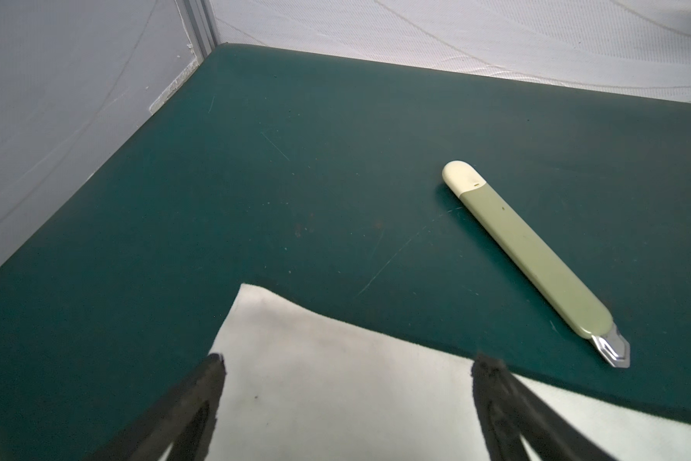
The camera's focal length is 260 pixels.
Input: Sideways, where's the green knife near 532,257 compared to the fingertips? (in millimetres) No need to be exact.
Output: Right by 126 millimetres
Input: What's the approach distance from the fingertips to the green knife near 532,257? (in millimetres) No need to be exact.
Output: About 88 millimetres
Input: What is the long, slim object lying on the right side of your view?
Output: It looks like a utility knife with a pale green and cream handle and a metal tip.
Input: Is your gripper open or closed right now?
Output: My gripper is open, with a wide gap between its two fingers.
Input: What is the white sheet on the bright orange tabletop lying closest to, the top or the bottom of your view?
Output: The bottom, but the tabletop is dark green.
